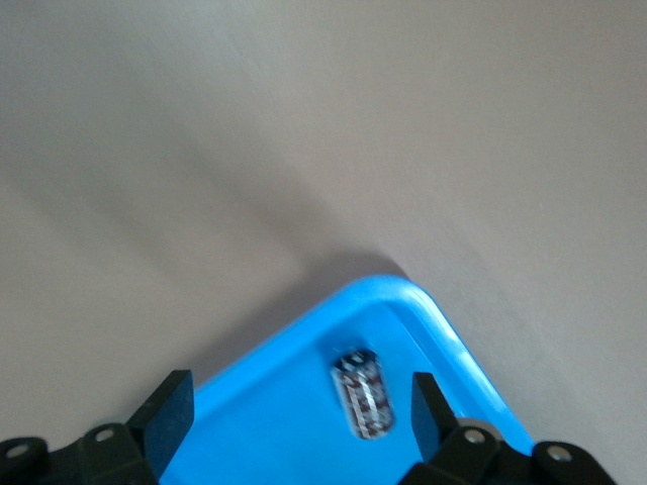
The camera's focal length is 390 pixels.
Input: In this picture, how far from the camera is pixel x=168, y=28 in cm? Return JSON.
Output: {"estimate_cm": 22.4}
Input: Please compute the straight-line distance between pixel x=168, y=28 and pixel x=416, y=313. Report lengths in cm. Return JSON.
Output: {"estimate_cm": 21.7}
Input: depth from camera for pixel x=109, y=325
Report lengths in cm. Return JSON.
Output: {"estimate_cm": 25.4}
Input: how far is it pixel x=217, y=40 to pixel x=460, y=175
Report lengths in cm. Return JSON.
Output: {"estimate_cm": 16.5}
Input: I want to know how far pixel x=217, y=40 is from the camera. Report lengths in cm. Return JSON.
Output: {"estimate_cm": 22.6}
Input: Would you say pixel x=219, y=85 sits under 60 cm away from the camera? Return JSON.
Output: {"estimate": true}
